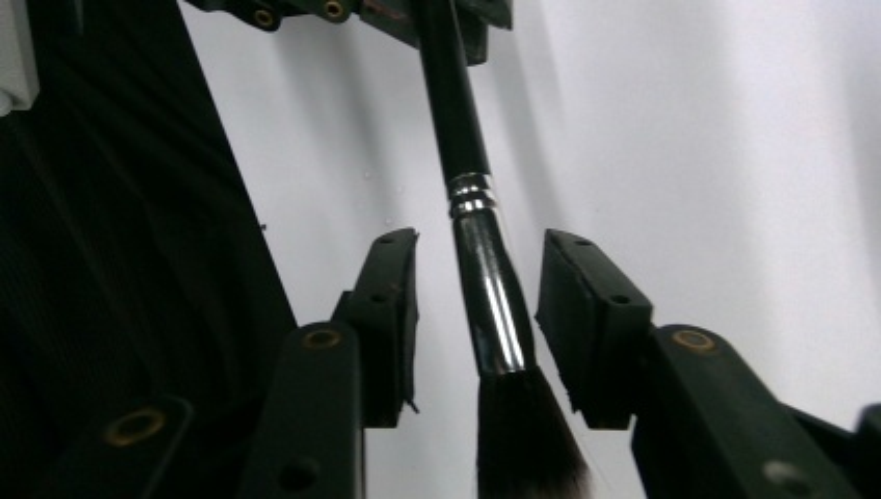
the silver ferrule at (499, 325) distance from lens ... 85mm
